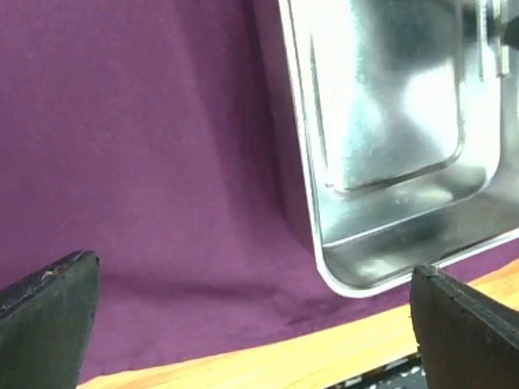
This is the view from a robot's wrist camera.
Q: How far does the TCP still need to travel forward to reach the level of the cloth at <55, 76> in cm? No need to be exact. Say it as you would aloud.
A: eleven centimetres
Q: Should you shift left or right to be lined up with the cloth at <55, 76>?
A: left
